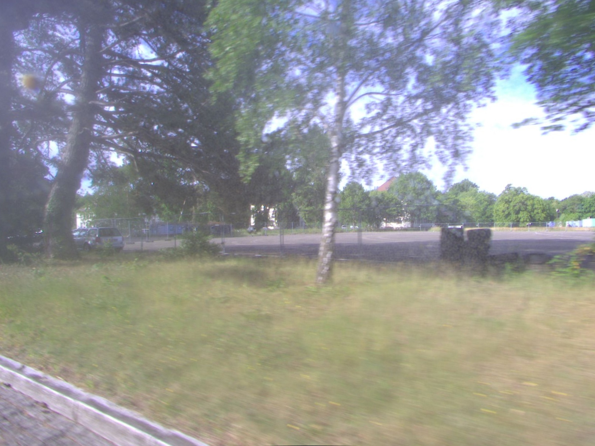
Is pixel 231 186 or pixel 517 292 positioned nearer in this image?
pixel 517 292

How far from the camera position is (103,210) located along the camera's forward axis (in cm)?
5008

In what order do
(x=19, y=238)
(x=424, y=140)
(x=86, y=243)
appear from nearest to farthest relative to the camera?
(x=424, y=140) → (x=19, y=238) → (x=86, y=243)

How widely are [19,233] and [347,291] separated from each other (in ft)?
62.0

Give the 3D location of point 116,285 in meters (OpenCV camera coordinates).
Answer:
(-3.20, 1.07, 6.55)

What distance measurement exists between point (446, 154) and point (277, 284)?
4.51 meters

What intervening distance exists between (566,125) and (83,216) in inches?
2328

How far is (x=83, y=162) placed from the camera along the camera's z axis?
44.3 feet

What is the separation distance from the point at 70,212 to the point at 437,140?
12.2 m

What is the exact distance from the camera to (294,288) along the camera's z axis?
7062 millimetres

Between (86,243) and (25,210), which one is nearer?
(25,210)

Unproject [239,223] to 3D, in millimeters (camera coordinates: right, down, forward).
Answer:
(-2198, 27, 13990)

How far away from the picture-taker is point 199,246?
14.9 meters

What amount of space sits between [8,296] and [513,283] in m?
9.21

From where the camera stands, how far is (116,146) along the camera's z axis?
603 inches

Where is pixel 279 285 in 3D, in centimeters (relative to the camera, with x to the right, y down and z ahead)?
(-37, 125, 753)

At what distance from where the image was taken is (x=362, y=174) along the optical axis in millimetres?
8774

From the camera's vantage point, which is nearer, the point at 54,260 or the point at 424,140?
the point at 424,140

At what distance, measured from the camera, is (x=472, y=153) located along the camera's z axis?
682cm

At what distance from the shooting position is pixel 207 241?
615 inches

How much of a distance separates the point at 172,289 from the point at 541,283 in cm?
715

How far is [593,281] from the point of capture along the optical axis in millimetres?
6724

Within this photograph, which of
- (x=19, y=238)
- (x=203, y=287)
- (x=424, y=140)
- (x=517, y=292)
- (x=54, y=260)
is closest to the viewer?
(x=517, y=292)
